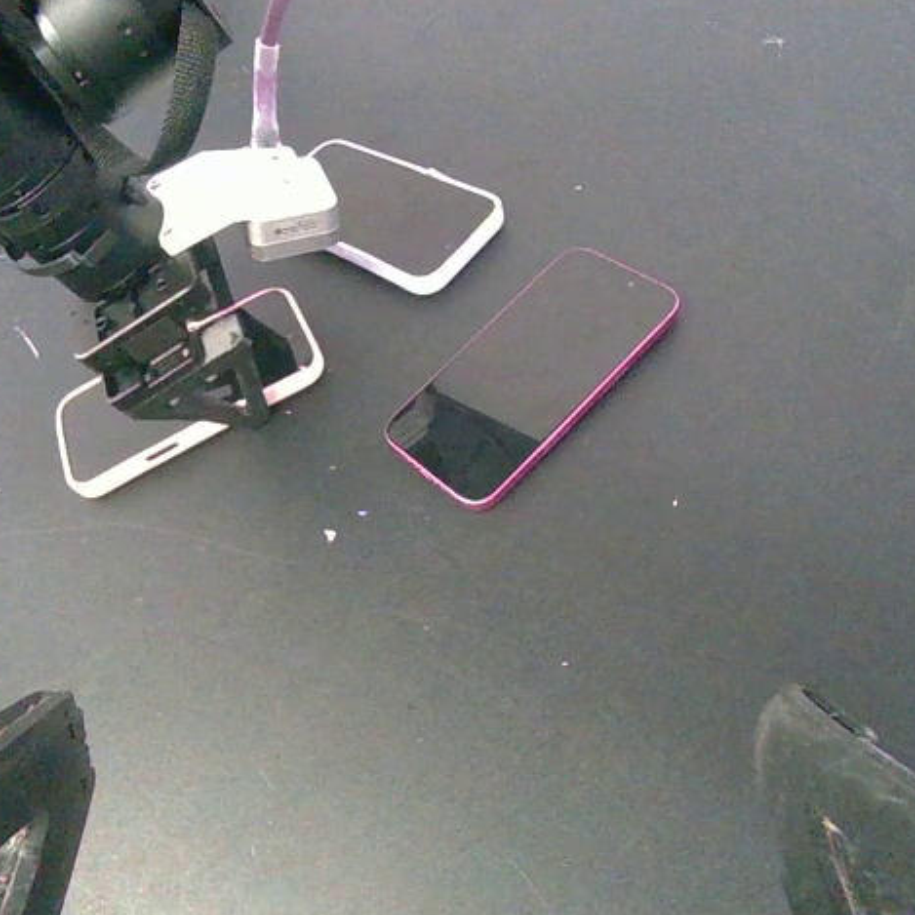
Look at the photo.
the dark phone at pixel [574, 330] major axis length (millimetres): 148
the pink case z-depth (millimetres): 353
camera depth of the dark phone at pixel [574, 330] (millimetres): 373
